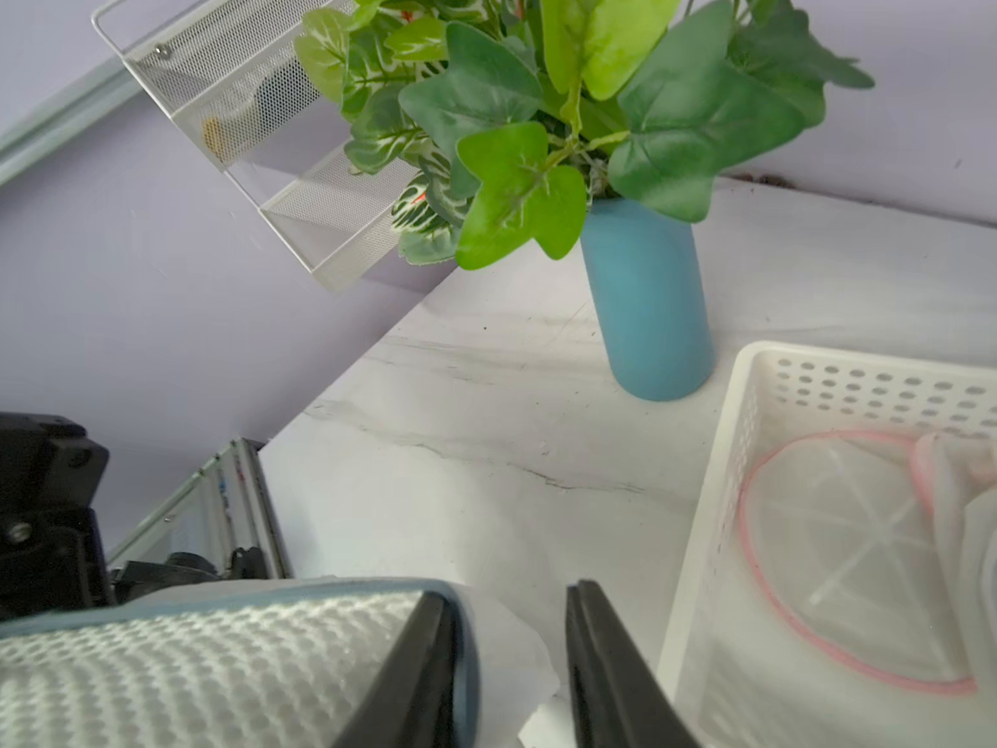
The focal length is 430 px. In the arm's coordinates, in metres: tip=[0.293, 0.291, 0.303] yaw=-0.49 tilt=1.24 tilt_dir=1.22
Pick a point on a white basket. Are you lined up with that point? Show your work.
White basket: at (762, 694)
Going straight down, the gripper lands at: (671, 731)
Error right in the picture ≈ 0.062 m
Error up in the picture ≈ 0.016 m
Picture right, in the arm's axes = (cos(yaw), sin(yaw)) = (cos(-0.49), sin(-0.49)) = (0.882, -0.471)
Picture up, in the arm's axes = (-sin(yaw), cos(yaw)) = (0.471, 0.882)
Move = error right × picture right + error up × picture up = 0.062 × (0.882, -0.471) + 0.016 × (0.471, 0.882) = (0.062, -0.015) m
Target = tip + move = (0.293, 0.291) + (0.062, -0.015) = (0.355, 0.276) m
Distance to move = √(0.062² + (-0.015)²) = 0.064 m
Lined up (within 0.02 m)? 0.064 ≥ 0.02, so no
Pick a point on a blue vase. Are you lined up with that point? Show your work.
Blue vase: at (642, 266)
Going straight down, the gripper lands at: (671, 731)
Error right in the picture ≈ 0.055 m (measured parallel to the ground, though from here the point appears left of the landing spot)
Error up in the picture ≈ 0.232 m
Picture right, in the arm's axes = (cos(yaw), sin(yaw)) = (cos(-0.49), sin(-0.49)) = (0.882, -0.471)
Picture up, in the arm's axes = (-sin(yaw), cos(yaw)) = (0.471, 0.882)
Move = error right × picture right + error up × picture up = 0.055 × (0.882, -0.471) + 0.232 × (0.471, 0.882) = (0.158, 0.179) m
Target = tip + move = (0.293, 0.291) + (0.158, 0.179) = (0.451, 0.470) m
Distance to move = √(0.158² + 0.179²) = 0.239 m
Lined up (within 0.02 m)? 0.239 ≥ 0.02, so no
